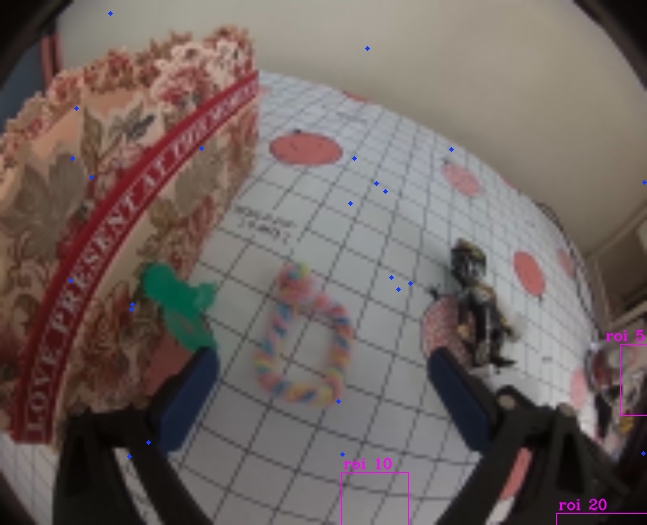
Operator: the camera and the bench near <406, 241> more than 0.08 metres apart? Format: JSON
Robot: {"result": true}
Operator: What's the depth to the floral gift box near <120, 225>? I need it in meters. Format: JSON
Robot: {"result_m": 0.068}
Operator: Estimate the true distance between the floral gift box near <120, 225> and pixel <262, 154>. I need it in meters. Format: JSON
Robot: {"result_m": 0.172}
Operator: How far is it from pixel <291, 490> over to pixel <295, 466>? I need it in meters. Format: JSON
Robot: {"result_m": 0.017}
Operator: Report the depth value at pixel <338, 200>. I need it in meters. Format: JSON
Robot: {"result_m": 0.204}
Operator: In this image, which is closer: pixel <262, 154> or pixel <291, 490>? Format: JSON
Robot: {"result": "pixel <291, 490>"}
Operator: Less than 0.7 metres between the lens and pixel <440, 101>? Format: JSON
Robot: {"result": true}
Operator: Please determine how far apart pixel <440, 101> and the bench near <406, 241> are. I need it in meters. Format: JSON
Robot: {"result_m": 0.334}
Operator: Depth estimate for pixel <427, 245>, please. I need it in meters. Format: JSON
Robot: {"result_m": 0.201}
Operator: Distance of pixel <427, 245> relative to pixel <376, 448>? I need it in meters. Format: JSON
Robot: {"result_m": 0.160}
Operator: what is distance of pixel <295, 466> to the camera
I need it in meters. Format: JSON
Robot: {"result_m": 0.102}
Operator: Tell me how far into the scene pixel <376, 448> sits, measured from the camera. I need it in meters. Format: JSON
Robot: {"result_m": 0.114}
